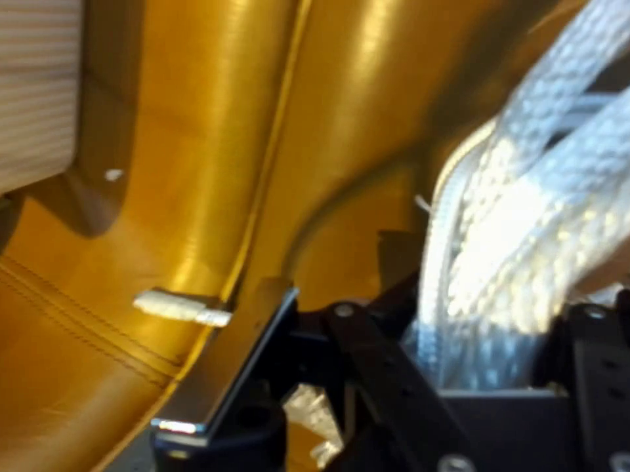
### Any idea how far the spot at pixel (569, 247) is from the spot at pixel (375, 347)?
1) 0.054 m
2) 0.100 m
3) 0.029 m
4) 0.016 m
1) 0.054 m

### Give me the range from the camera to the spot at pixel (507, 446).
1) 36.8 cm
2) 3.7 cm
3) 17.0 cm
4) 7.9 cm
4) 7.9 cm

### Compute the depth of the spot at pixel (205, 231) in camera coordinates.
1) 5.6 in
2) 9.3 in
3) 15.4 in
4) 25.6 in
2) 9.3 in

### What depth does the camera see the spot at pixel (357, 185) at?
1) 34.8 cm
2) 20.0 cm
2) 20.0 cm

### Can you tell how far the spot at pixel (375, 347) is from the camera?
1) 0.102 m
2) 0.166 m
1) 0.102 m

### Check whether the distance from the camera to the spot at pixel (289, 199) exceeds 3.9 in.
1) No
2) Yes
2) Yes

